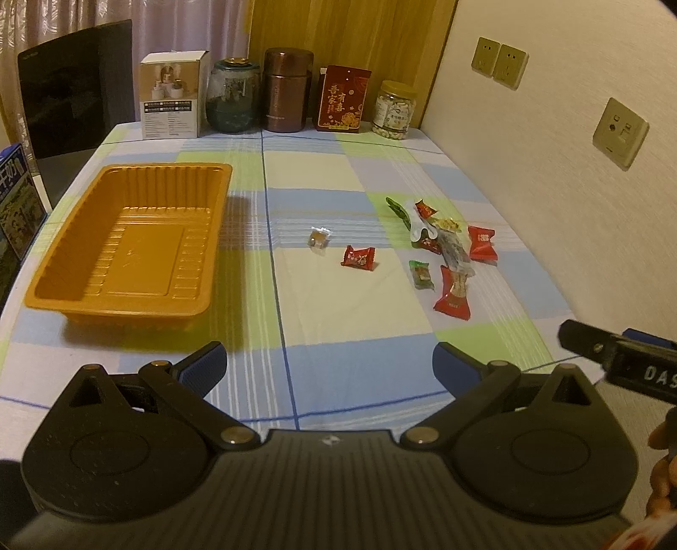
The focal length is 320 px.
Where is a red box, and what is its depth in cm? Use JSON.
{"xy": [344, 100], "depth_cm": 66.7}
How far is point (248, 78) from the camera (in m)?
0.58
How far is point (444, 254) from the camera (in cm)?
46.0
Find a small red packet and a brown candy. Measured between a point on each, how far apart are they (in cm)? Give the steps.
Small red packet: at (359, 258), depth ≈ 40.5 cm
Brown candy: at (318, 240), depth ≈ 42.7 cm
Gap in the image plane ≈ 5.8 cm
Depth gap = 42.7 - 40.5 = 2.2 cm
Distance = √(gap in the image plane² + depth gap²) = √(5.8² + 2.2²) = 6.2 cm
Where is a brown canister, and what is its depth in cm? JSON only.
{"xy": [288, 91], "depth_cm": 62.0}
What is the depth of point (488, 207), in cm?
59.8
